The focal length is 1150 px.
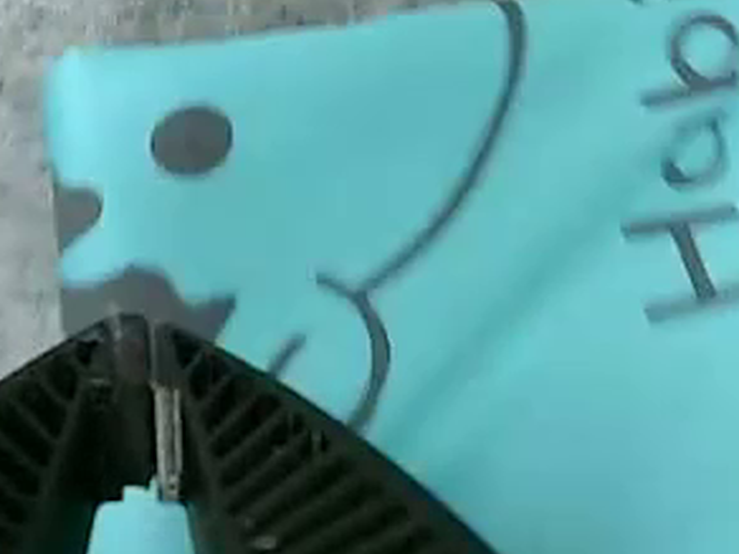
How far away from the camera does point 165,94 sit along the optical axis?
15.8 centimetres

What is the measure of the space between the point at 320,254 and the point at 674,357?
0.175ft

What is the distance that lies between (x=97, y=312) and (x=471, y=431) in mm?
55

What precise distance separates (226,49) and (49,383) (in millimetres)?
63

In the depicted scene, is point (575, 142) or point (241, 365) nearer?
point (241, 365)

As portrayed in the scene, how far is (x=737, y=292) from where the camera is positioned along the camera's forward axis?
7.03 inches

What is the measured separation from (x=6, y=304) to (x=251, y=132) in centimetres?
4.6

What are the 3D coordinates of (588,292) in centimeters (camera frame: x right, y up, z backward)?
(3.1, -0.2, -17.3)

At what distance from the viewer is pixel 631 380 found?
0.174 metres

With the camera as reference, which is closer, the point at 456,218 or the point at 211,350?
the point at 211,350

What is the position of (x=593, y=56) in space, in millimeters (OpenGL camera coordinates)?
(33, 32, -174)

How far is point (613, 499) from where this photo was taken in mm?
173

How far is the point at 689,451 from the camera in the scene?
17.6 cm

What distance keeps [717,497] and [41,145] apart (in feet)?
0.361

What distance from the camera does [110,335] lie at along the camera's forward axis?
12.4cm

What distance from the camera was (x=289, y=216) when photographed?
16.2 cm

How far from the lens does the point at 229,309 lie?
0.159 m

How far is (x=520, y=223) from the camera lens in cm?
17.0

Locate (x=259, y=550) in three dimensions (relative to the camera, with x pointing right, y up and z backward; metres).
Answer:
(-0.009, -0.022, -0.096)

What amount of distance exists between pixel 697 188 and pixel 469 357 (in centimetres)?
4.3

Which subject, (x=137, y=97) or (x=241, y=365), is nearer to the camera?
(x=241, y=365)
